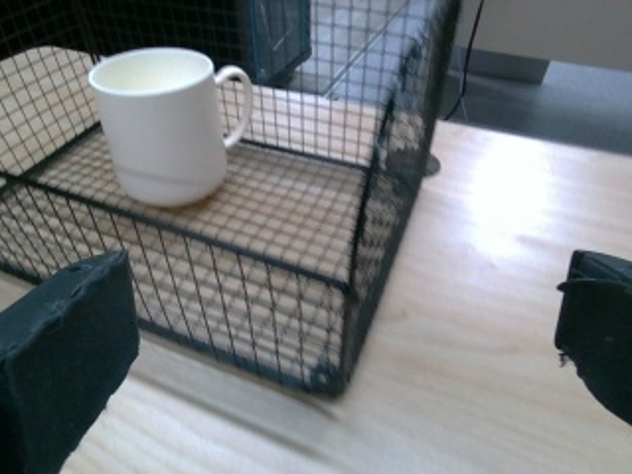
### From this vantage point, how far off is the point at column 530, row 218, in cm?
approximately 33.6 centimetres

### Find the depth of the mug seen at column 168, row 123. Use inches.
approximately 10.7 inches

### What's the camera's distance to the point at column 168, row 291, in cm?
approximately 27.7 centimetres

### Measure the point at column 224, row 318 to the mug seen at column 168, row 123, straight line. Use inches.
approximately 5.1 inches

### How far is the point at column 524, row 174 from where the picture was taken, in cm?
approximately 37.7 centimetres

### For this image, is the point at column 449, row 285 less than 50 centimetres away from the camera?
yep

